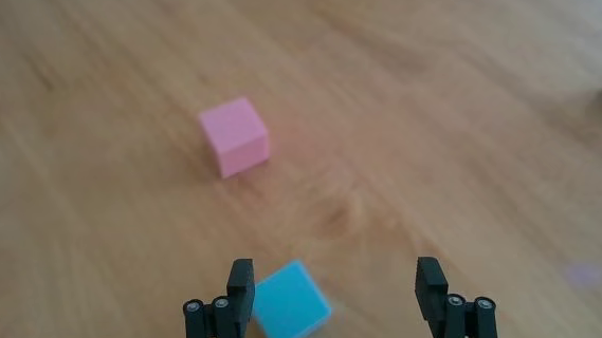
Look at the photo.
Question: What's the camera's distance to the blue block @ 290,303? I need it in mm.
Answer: 191

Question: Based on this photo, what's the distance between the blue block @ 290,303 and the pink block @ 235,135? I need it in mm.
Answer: 96

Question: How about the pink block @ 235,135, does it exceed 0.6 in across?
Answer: yes

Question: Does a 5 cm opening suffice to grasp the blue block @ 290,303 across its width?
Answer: yes

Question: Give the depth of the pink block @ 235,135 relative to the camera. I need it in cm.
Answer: 23.4

